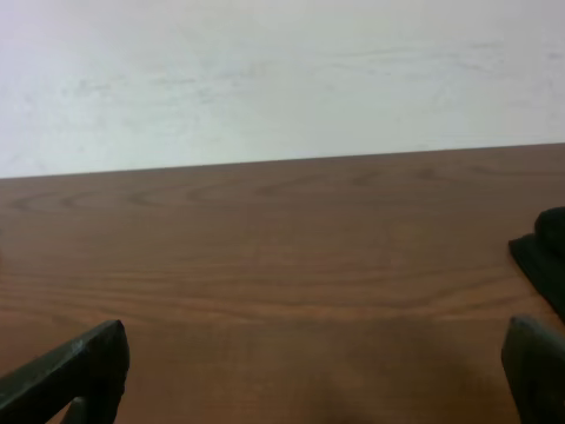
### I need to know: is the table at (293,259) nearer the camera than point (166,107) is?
yep

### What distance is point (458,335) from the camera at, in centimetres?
28.2 cm.

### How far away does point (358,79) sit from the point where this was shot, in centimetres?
52.3 cm or so.

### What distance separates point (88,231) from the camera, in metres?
About 0.505 m from the camera.

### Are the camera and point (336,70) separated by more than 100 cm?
nope

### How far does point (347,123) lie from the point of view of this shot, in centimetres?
Point (347,123) sits about 55.7 cm away.

